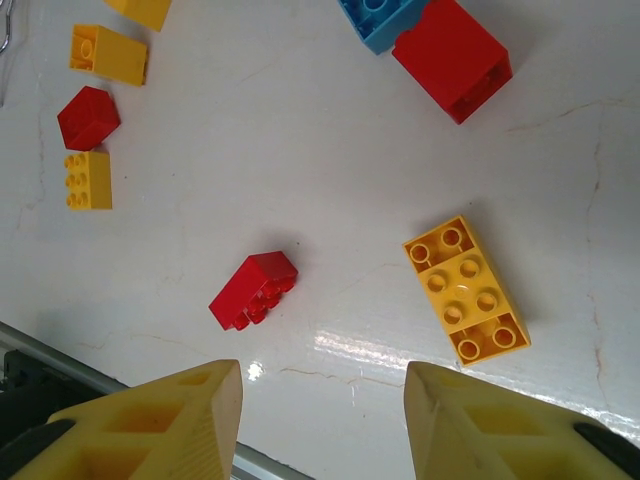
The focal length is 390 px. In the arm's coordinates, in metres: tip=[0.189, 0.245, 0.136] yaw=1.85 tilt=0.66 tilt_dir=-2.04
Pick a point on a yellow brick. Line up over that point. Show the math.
Yellow brick: pixel (87, 182)
Going straight down, the gripper lands at: (432, 304)
Error right in the picture ≈ -0.282 m
Error up in the picture ≈ 0.073 m
Picture right, in the arm's axes = (cos(yaw), sin(yaw)) = (cos(1.85), sin(1.85)) = (-0.276, 0.961)
Picture up, in the arm's axes = (-sin(yaw), cos(yaw)) = (-0.961, -0.276)
Move = error right × picture right + error up × picture up = -0.282 × (-0.276, 0.961) + 0.073 × (-0.961, -0.276) = (0.008, -0.291) m
Goal = tip + move = (0.189, 0.245) + (0.008, -0.291) = (0.197, -0.046) m
Distance to move = √(0.008² + (-0.291)²) = 0.291 m
Lined up already (within 0.02 m)? 0.291 ≥ 0.02, so no
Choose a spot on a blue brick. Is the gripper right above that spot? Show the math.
Blue brick: pixel (378, 20)
Going straight down, the gripper lands at: (432, 304)
Error right in the picture ≈ -0.029 m
Error up in the picture ≈ 0.139 m
Picture right, in the arm's axes = (cos(yaw), sin(yaw)) = (cos(1.85), sin(1.85)) = (-0.276, 0.961)
Picture up, in the arm's axes = (-sin(yaw), cos(yaw)) = (-0.961, -0.276)
Move = error right × picture right + error up × picture up = -0.029 × (-0.276, 0.961) + 0.139 × (-0.961, -0.276) = (-0.126, -0.066) m
Goal = tip + move = (0.189, 0.245) + (-0.126, -0.066) = (0.063, 0.179) m
Distance to move = √((-0.126)² + (-0.066)²) = 0.142 m
Lined up (within 0.02 m)? 0.142 ≥ 0.02, so no
